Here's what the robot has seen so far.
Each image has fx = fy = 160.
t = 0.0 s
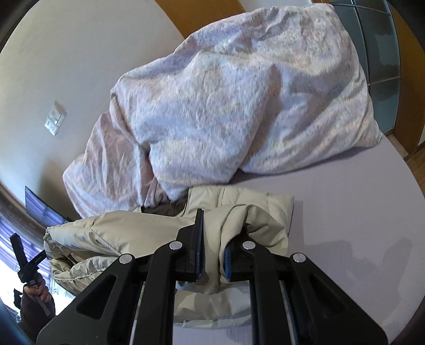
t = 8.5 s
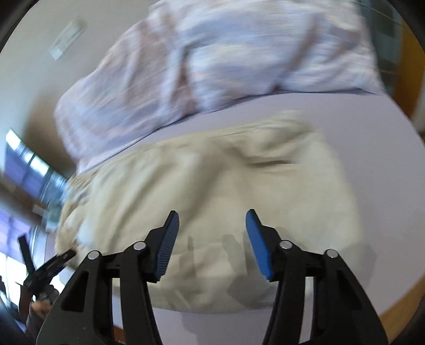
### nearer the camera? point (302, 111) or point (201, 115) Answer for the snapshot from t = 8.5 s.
point (302, 111)

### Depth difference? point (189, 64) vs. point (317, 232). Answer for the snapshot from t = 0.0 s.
approximately 41 millimetres

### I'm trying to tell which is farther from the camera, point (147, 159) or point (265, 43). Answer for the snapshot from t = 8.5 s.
point (265, 43)

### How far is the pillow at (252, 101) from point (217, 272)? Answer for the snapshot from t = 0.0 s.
approximately 238 millimetres

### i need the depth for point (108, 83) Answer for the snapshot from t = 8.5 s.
approximately 331 millimetres

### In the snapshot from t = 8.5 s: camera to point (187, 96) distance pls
approximately 375 millimetres

